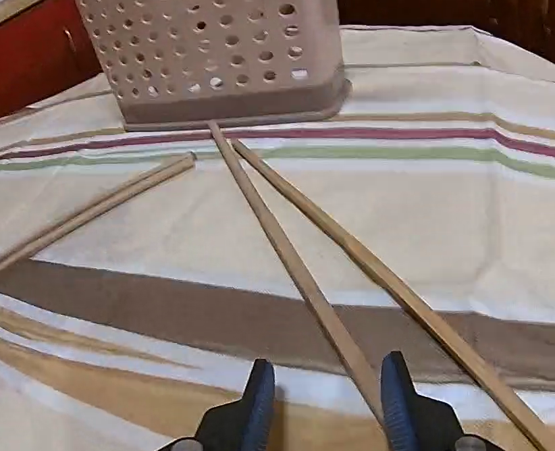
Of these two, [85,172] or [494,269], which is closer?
[494,269]

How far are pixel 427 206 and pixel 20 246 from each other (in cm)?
24.9

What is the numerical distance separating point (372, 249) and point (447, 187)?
54 millimetres

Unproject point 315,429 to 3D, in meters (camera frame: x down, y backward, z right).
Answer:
(0.064, -0.119, 0.011)

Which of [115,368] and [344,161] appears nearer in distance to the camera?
[115,368]

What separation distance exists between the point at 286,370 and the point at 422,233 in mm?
81

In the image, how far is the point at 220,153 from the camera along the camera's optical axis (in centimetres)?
25.7

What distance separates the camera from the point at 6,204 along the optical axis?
300mm

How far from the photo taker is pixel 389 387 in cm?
10.1

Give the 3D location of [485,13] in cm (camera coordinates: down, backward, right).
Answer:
(-31.7, -48.9, 28.7)

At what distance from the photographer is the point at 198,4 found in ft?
0.741

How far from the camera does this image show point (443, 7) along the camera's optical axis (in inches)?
21.23

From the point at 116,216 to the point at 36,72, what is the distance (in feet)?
2.310

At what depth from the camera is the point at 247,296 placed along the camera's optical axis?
0.167 metres

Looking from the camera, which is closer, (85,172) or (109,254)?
(109,254)

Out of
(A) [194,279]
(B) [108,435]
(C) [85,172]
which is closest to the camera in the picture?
(B) [108,435]

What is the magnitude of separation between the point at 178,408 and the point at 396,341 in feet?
0.268

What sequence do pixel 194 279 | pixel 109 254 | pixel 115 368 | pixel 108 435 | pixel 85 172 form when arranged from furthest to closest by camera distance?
pixel 85 172
pixel 109 254
pixel 194 279
pixel 115 368
pixel 108 435

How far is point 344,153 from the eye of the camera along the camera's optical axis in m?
0.226

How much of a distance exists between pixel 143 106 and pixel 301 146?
5.58 inches

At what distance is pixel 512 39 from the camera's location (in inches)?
18.90

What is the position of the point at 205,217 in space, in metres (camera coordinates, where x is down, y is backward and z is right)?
(-0.004, -0.212, -0.037)

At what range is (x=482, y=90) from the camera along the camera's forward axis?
25.0cm
